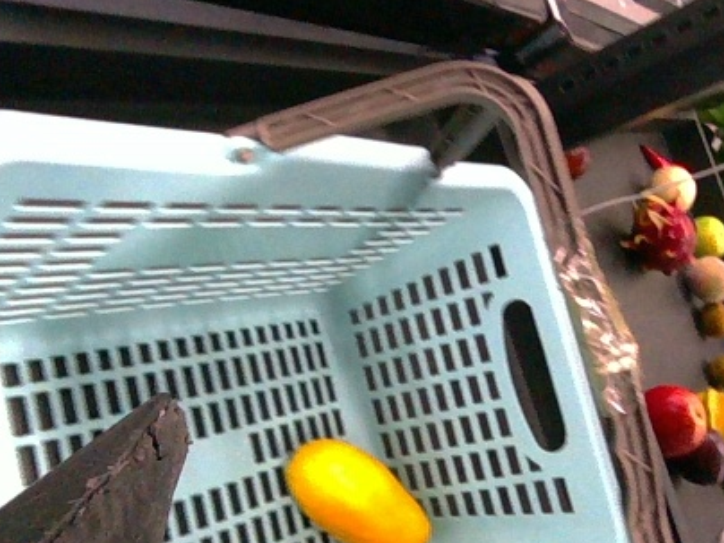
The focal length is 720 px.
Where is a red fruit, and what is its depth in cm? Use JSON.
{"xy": [678, 414], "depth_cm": 96.6}
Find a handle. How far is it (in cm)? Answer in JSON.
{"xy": [511, 103], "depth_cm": 27.6}
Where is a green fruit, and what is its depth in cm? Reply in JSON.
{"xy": [714, 244], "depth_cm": 131.5}
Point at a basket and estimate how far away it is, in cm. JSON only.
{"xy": [343, 289], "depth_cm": 57.7}
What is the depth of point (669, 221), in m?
1.102
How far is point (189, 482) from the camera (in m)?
0.462
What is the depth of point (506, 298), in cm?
50.6
